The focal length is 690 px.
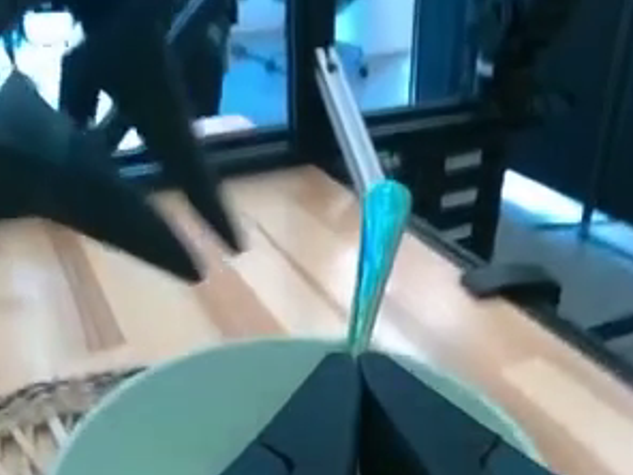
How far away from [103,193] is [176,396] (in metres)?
0.107

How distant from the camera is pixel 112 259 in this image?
19.73 inches

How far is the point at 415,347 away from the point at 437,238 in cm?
14.8

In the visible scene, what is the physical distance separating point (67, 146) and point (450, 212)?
0.617 meters

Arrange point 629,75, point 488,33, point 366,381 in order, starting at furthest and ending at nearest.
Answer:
point 629,75
point 488,33
point 366,381

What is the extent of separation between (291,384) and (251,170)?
15.80 inches

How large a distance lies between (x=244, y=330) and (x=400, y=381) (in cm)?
33.2

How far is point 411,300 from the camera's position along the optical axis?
451mm

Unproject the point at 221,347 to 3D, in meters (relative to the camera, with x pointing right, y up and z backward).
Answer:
(-0.037, -0.043, -0.264)

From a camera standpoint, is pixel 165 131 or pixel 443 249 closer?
pixel 165 131

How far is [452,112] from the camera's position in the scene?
2.445 ft

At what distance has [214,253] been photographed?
1.667 feet

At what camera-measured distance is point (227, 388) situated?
0.265m

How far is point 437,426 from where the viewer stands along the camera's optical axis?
0.254ft

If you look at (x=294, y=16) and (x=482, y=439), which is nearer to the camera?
(x=482, y=439)

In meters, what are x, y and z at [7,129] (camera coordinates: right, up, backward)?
(-0.072, 0.025, -0.160)

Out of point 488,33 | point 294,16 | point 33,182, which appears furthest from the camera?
point 488,33

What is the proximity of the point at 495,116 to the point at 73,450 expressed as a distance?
0.629 meters

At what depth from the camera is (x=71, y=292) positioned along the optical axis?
46.0 cm

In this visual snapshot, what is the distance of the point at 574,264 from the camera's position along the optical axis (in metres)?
2.330

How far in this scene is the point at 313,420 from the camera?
79 mm

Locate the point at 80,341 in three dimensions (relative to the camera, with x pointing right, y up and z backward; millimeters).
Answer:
(-142, -62, -408)

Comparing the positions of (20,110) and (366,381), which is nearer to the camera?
(366,381)
